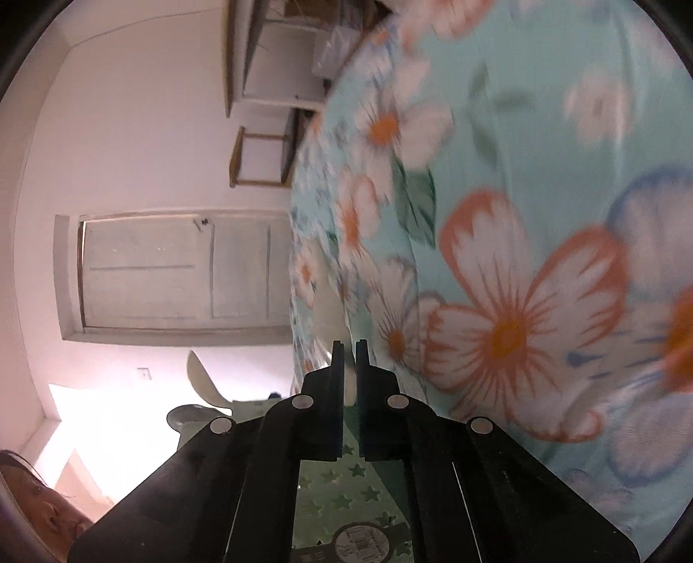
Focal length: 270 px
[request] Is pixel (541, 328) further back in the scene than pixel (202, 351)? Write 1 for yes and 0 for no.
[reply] 0
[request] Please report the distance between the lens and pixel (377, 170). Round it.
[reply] 11 centimetres
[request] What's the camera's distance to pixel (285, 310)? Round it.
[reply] 186 centimetres
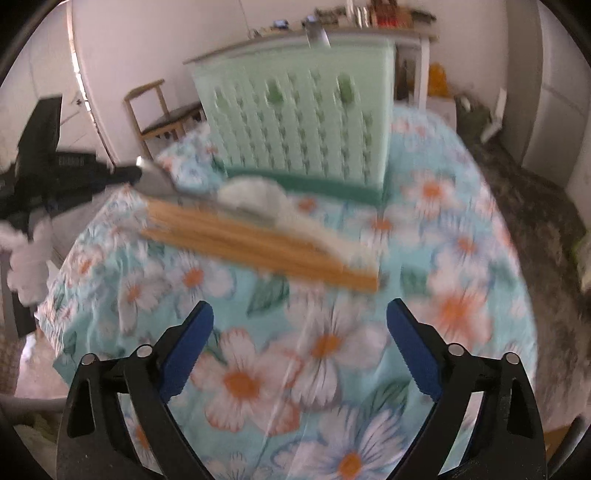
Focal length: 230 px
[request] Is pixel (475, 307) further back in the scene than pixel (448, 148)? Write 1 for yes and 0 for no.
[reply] 0
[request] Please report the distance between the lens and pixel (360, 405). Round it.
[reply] 9 centimetres
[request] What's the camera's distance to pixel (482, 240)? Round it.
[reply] 14 centimetres
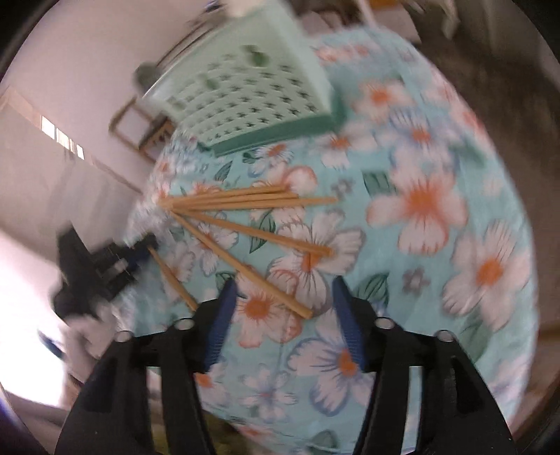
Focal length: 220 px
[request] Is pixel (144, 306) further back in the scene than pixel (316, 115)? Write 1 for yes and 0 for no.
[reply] 1
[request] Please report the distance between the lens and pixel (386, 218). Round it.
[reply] 15 centimetres
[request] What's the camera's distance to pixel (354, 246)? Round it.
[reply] 16 centimetres
